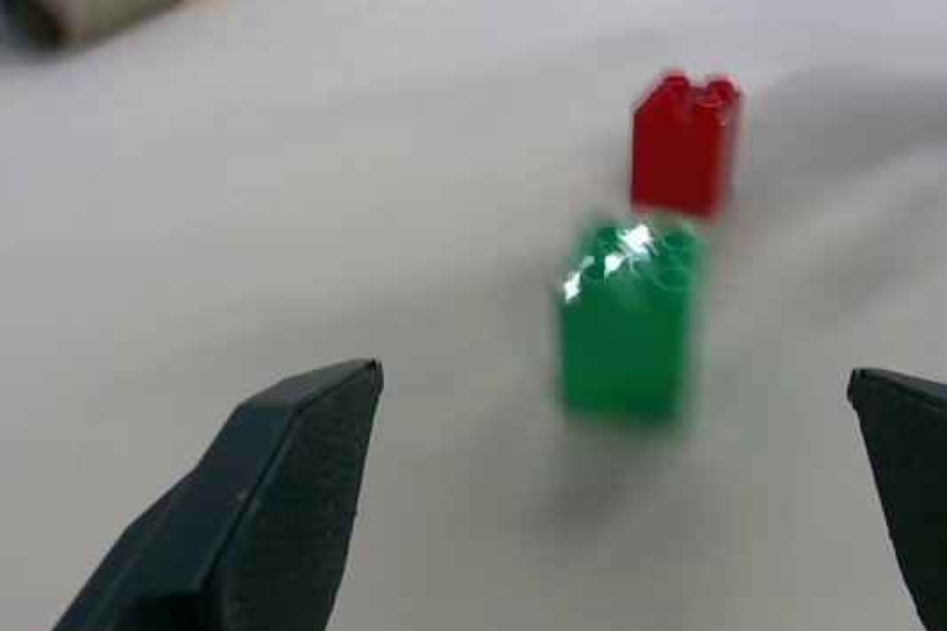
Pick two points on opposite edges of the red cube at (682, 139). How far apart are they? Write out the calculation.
True size ~ 4.9 cm
Edges: (673, 212), (690, 82)
Apparent size = sqrt((690 - 673)**2 + (212 - 82)**2) = 131 px
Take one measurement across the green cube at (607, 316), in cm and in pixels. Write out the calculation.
True size ~ 3.2 cm
Edges: (558, 311), (690, 325)
Apparent size = sqrt((690 - 558)**2 + (325 - 311)**2) = 133 px
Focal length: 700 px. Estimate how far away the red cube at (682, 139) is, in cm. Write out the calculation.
Depth = focal length * true size / apparent size = 700 * 4.9 / 131 = 26.2 cm
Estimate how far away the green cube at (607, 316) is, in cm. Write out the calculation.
Depth = focal length * true size / apparent size = 700 * 3.2 / 133 = 16.8 cm
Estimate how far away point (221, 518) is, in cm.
6.1
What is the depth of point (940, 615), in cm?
7.7
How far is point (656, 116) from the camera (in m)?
0.256
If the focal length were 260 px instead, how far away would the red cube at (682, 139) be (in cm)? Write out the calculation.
Depth = focal length * true size / apparent size = 260 * 4.9 / 131 = 9.7 cm
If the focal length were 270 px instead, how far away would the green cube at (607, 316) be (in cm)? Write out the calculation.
Depth = focal length * true size / apparent size = 270 * 3.2 / 133 = 6.5 cm
